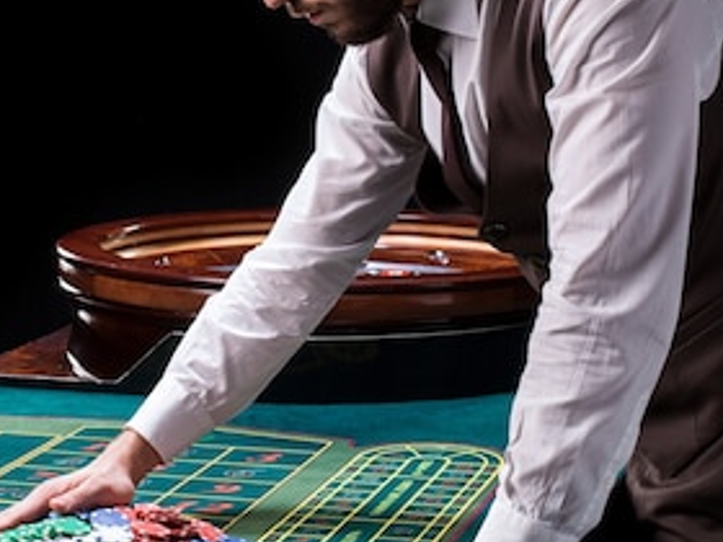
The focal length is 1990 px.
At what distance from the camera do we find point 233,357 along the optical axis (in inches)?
110

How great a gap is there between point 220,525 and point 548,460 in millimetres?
534

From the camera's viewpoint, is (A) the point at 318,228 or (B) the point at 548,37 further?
(A) the point at 318,228

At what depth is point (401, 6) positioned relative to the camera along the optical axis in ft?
8.26

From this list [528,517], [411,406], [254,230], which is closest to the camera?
[528,517]

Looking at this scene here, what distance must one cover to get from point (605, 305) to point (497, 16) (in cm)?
42

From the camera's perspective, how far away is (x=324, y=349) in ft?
11.0

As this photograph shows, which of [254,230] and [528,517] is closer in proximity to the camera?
[528,517]

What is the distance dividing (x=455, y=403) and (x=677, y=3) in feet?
4.18

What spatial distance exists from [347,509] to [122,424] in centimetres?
58

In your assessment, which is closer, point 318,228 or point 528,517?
point 528,517

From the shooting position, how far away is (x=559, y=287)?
2.26m

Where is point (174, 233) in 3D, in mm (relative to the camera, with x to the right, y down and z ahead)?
(-425, -85, 4511)

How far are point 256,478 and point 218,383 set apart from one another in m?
0.15

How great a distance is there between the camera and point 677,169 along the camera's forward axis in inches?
88.7

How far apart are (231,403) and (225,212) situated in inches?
73.5

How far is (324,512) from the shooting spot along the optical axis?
104 inches

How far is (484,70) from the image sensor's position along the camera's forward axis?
2472 millimetres

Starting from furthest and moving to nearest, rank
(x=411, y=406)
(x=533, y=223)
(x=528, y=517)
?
(x=411, y=406) → (x=533, y=223) → (x=528, y=517)

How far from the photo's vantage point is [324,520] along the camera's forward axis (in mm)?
2594

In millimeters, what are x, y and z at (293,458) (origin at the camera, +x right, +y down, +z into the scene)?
(-101, 277, 2951)

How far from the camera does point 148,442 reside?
2.70m

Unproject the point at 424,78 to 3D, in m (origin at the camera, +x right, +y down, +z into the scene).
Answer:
(0.08, -0.25, 2.62)
